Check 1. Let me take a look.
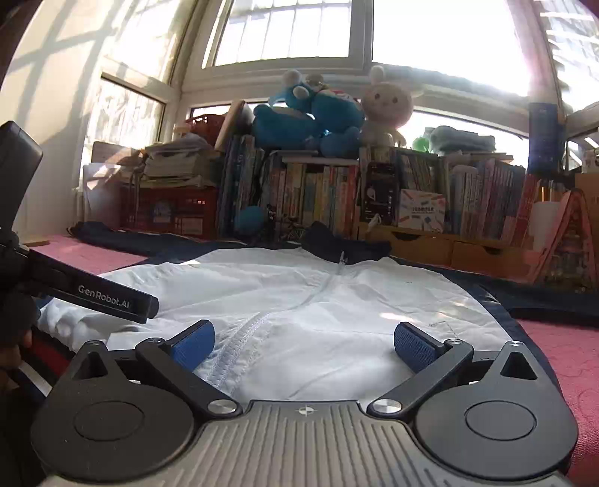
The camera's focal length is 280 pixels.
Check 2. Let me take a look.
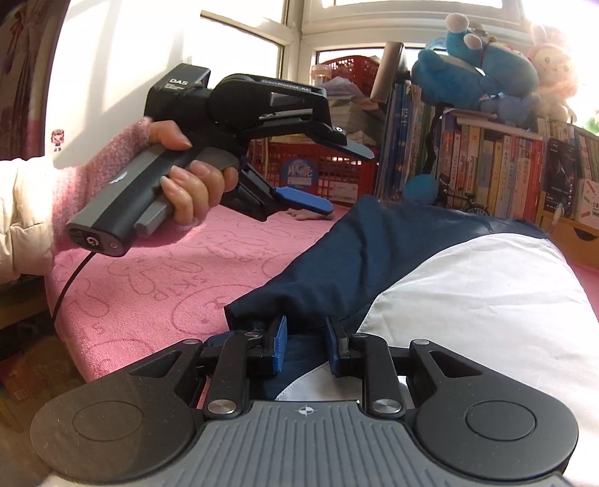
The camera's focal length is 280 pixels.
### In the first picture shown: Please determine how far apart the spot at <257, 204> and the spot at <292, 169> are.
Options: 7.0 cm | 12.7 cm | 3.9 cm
12.7 cm

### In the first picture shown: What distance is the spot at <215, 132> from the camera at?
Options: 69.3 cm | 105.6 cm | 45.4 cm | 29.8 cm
69.3 cm

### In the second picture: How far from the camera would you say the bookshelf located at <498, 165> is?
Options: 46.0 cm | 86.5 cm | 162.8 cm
46.0 cm

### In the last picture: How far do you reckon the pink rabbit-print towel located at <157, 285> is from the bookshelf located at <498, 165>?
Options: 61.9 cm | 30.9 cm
61.9 cm

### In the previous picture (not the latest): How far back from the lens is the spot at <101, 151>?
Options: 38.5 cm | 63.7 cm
63.7 cm

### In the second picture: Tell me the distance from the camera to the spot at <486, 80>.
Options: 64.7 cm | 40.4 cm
40.4 cm

